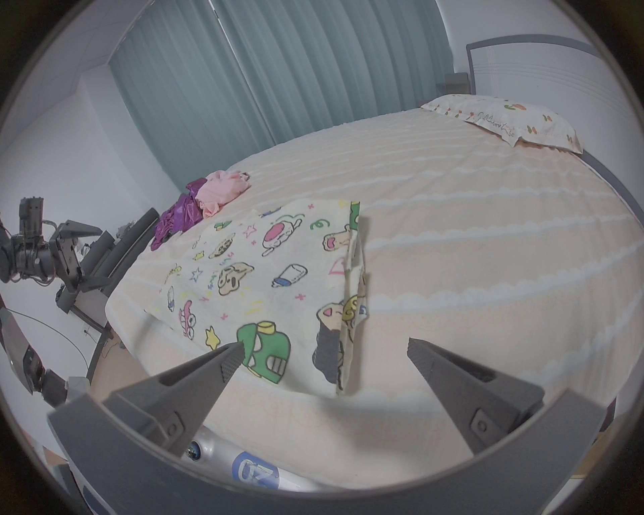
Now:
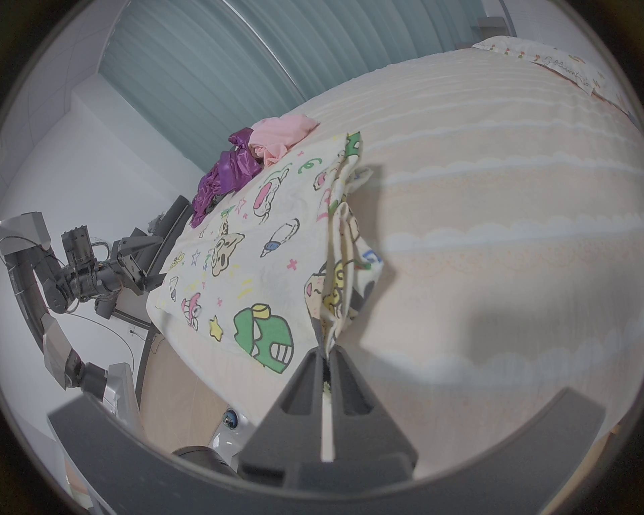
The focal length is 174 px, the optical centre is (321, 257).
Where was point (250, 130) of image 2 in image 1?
[204, 180]
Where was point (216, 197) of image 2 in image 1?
[170, 231]
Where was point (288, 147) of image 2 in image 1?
[220, 206]
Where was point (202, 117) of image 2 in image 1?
[185, 140]
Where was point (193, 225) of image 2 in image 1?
[152, 249]
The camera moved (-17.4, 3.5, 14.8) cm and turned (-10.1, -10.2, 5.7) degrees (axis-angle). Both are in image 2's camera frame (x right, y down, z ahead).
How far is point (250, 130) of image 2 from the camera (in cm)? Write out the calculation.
Same point in image 1: (204, 180)
Lens distortion: too large to triangulate
Depth ≈ 44.5 cm
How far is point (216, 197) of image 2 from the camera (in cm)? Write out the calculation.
Same point in image 1: (170, 231)
Lens distortion: too large to triangulate
Depth ≈ 47.6 cm
